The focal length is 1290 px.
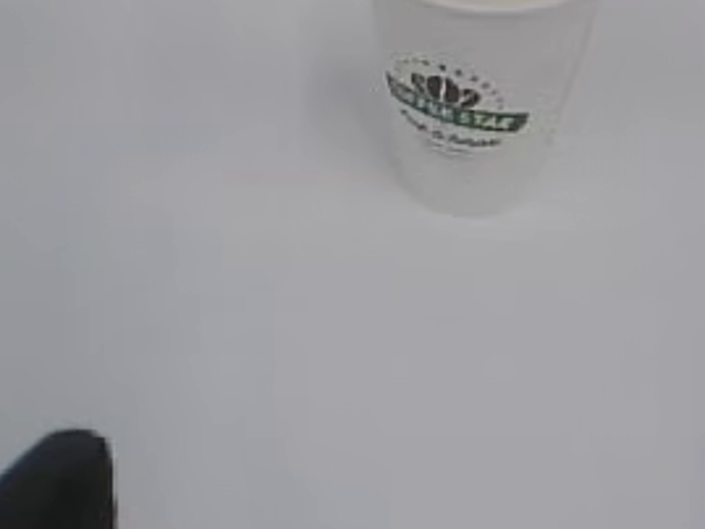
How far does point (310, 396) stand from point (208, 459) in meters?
0.042

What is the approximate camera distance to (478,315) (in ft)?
1.569

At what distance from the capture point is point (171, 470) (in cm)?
43.6

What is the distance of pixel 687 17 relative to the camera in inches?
22.89

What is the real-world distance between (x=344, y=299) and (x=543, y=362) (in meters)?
0.077

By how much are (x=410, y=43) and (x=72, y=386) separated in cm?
16.7

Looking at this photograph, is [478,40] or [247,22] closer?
[478,40]

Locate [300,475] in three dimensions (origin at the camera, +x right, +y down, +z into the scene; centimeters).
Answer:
(-1.7, 7.0, 43.5)

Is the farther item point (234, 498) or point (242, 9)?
point (242, 9)

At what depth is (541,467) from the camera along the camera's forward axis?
437mm

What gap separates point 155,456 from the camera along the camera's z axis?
1.440 ft

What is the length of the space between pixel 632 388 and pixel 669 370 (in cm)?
1.6

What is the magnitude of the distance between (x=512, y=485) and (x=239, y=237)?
5.71 inches

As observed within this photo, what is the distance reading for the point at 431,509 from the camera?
42.7 cm

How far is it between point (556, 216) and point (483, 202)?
0.032 metres

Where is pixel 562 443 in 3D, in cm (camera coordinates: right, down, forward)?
(7.2, 6.1, 44.3)

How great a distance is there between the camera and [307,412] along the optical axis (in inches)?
17.75

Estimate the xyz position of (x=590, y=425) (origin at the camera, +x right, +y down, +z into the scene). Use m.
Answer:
(0.083, 0.056, 0.448)

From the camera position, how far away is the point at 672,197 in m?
0.514

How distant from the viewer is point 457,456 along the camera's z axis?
0.440 meters
